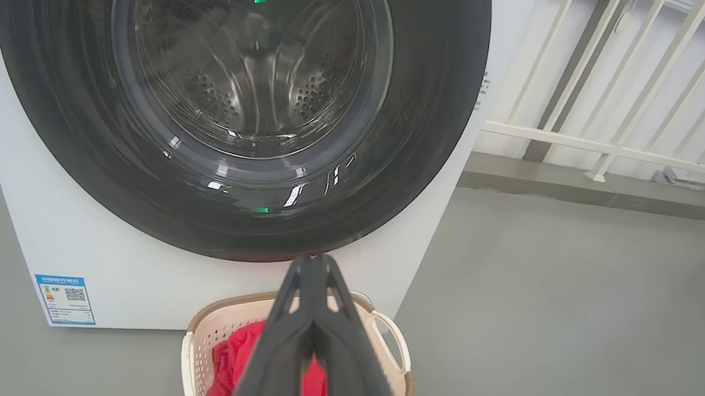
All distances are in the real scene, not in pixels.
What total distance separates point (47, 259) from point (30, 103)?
246 millimetres

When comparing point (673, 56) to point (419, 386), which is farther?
point (673, 56)

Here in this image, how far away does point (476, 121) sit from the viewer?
484mm

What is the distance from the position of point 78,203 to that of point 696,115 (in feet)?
7.135

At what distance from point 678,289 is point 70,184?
155.1 centimetres

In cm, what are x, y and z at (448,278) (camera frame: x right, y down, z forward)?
(24.3, 20.6, 92.6)

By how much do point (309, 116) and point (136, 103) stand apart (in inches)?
8.13

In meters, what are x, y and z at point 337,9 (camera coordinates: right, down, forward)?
(-0.015, -0.201, 0.382)

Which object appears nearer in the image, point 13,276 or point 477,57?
point 477,57

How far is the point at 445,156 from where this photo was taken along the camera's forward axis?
1.451ft

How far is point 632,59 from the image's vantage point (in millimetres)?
1399

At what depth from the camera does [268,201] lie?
0.454 m

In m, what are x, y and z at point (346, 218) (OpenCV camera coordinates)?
(-0.007, 0.027, 0.463)

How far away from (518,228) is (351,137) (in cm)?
98.4

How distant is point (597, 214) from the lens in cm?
151.5

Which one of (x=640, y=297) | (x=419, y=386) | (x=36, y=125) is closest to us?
(x=36, y=125)

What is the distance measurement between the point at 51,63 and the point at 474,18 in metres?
0.417

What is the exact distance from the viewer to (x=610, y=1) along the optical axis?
1.297 meters

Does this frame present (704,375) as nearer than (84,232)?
No

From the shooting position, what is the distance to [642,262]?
123.0 cm

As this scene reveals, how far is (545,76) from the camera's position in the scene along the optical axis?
4.971ft

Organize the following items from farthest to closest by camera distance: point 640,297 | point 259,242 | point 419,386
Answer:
point 640,297 → point 419,386 → point 259,242

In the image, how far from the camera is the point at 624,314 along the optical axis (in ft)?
3.175
